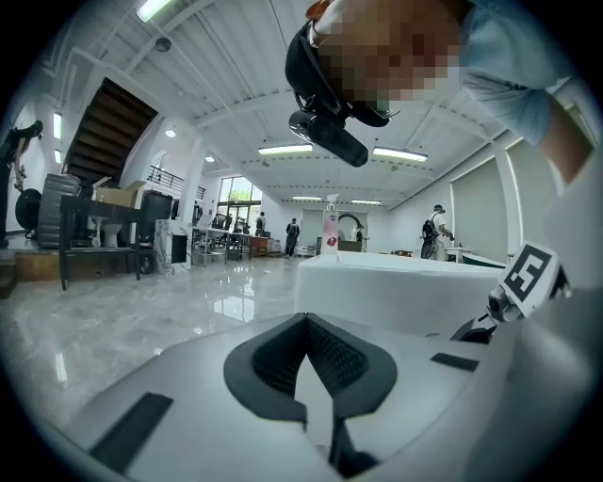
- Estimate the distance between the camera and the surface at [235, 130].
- 7.9 ft
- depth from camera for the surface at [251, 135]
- 8.5 ft
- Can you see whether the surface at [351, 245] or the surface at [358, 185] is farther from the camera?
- the surface at [358, 185]
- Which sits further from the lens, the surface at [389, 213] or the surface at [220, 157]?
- the surface at [389, 213]
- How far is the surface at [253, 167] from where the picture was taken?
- 12.5 ft
